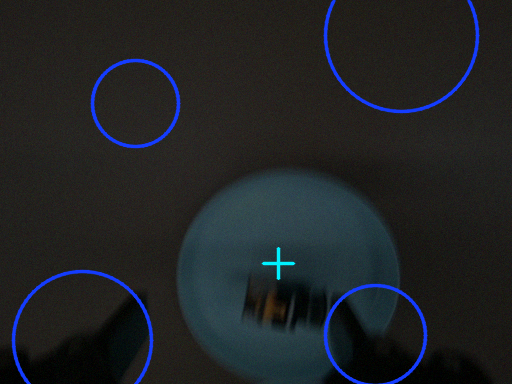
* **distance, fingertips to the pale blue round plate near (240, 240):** 4.3 in
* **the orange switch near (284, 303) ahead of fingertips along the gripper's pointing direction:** 3.1 in
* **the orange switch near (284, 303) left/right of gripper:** right
